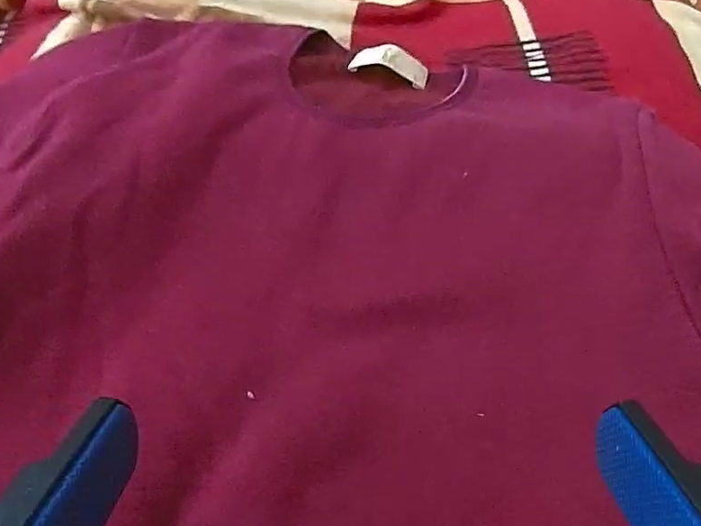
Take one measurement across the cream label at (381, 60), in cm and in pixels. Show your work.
True span ≈ 4.6 cm
Edge pixels: (355, 53), (429, 73)
Span in pixels = √((429 − 355)² + (73 − 53)²) = 77 px
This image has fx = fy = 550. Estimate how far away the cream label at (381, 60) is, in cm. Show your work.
Depth = focal length × true span ÷ span in pixels = 550 × 4.6 ÷ 77 = 32.9 cm
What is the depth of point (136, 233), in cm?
22.7
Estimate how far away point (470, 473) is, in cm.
16.8
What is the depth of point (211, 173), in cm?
24.6
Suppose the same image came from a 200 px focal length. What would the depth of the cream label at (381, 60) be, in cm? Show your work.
Depth = focal length × true span ÷ span in pixels = 200 × 4.6 ÷ 77 = 11.9 cm
